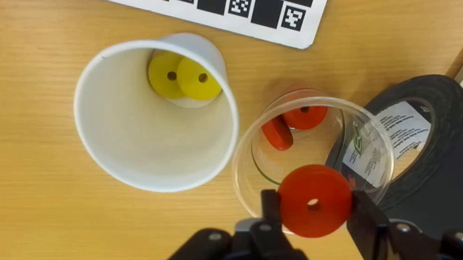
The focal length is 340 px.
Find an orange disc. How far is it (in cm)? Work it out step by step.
Position in the image: (314, 189)
Opposite edges: (311, 164), (319, 236)
Span in the image = √((319 - 311)² + (236 - 164)²) = 72 px
Actual span ≈ 3.5 cm
Depth = focal length × actual span / span in the image = 340 × 3.5 / 72 = 16.5 cm
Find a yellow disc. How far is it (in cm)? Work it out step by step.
Position in the image: (199, 86)
Opposite edges: (178, 65), (212, 99)
Span in the image = √((212 - 178)² + (99 - 65)²) = 48 px
Actual span ≈ 3.6 cm
Depth = focal length × actual span / span in the image = 340 × 3.6 / 48 = 25.5 cm
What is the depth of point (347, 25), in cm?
25.8
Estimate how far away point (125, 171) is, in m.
0.20
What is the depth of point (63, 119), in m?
0.30
